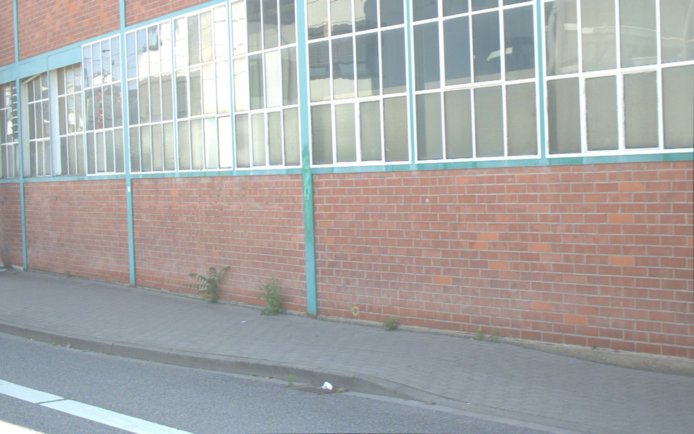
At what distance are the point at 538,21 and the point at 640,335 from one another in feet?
9.61

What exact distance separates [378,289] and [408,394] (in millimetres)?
2989

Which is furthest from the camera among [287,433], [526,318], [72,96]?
[72,96]

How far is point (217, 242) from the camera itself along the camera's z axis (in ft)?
49.6

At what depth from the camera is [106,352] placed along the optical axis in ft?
41.1

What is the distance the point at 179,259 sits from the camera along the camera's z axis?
16188mm

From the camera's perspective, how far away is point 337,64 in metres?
14.0

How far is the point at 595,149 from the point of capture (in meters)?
9.88

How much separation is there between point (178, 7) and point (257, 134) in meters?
2.40

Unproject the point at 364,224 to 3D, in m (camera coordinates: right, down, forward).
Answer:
(0.19, 0.12, 12.34)

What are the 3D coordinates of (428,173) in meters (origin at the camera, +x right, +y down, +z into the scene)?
(0.78, -0.36, 11.53)

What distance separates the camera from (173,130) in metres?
16.1

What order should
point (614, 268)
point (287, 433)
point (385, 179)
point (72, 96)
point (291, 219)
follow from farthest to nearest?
point (72, 96) > point (291, 219) > point (385, 179) > point (614, 268) > point (287, 433)

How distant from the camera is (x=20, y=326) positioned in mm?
14272

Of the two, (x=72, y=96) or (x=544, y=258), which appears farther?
(x=72, y=96)

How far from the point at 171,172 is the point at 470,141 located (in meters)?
5.52

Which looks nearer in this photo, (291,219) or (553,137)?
(553,137)

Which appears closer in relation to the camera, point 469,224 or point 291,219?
point 469,224

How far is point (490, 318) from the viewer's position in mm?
11005

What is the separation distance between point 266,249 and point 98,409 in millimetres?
4989

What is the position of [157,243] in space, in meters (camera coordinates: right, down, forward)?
(-2.54, 0.42, 16.78)

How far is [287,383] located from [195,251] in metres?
5.62

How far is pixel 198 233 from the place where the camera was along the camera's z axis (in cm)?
1561
